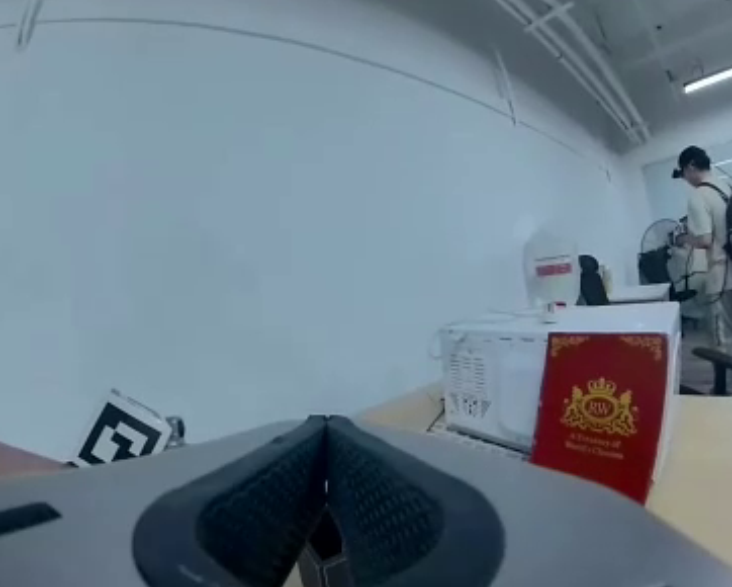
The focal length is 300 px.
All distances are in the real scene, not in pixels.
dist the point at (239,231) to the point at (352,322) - 0.49 m
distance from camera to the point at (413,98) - 1.32 m
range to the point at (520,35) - 2.22 m
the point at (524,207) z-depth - 1.83 m
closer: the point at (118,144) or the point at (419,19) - the point at (118,144)
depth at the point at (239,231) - 0.85 m
